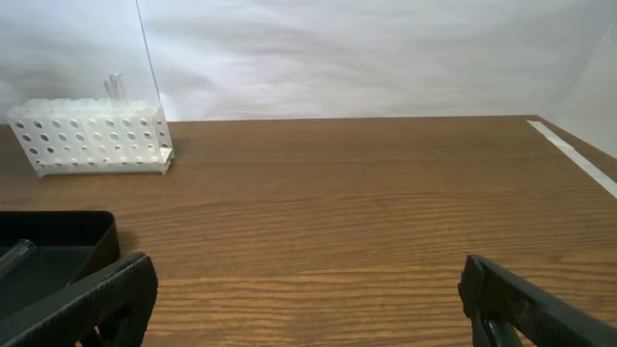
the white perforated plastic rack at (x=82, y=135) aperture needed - 10.3 cm
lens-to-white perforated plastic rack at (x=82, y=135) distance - 42.5 cm
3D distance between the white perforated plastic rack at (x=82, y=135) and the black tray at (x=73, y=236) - 16.2 cm
